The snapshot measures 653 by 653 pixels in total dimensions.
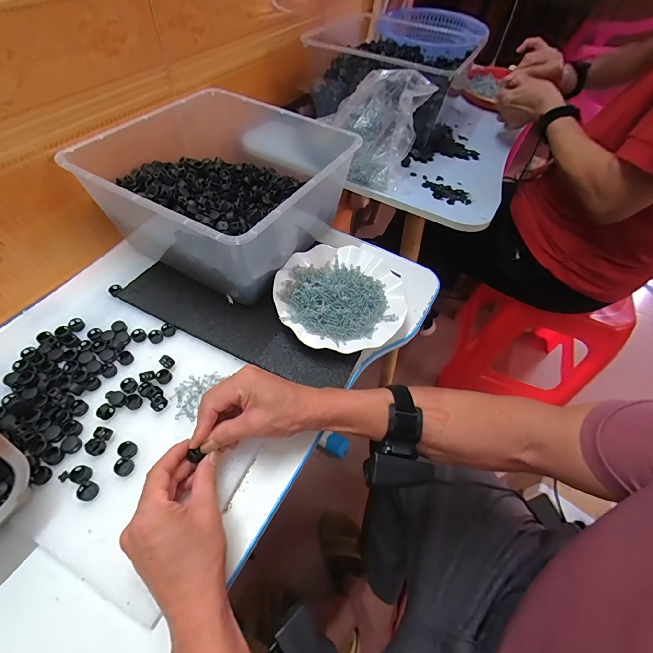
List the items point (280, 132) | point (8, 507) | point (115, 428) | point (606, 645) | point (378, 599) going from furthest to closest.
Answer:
point (378, 599) > point (280, 132) > point (115, 428) > point (8, 507) > point (606, 645)

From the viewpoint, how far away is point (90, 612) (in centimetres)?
29.7

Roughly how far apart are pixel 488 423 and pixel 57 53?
0.626m

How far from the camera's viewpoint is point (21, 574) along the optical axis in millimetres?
309

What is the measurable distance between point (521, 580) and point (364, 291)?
40.0cm

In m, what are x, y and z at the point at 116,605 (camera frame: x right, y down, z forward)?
(-0.185, 0.245, 0.299)

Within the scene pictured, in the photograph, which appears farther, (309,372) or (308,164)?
(308,164)

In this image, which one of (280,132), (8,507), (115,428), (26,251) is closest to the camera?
(8,507)

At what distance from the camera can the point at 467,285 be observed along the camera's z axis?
1.361 metres

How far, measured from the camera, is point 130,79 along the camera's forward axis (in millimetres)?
470

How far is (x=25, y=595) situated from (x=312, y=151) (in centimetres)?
66.2

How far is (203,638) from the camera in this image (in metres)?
0.248

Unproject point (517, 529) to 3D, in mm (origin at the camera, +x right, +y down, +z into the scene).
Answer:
(261, 278, 466)

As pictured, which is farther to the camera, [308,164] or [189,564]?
[308,164]

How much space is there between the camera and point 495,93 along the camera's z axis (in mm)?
823

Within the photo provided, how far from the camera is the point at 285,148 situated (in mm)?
618

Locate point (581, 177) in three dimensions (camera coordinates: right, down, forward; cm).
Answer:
(42.1, -24.7, 56.3)

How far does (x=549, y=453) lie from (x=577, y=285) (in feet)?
1.616

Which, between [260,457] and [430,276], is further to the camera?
[430,276]

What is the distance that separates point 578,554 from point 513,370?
1.100 m

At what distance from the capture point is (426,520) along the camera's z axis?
0.532 m

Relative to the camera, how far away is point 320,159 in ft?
1.977

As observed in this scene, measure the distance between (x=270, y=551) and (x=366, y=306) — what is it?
0.738 metres
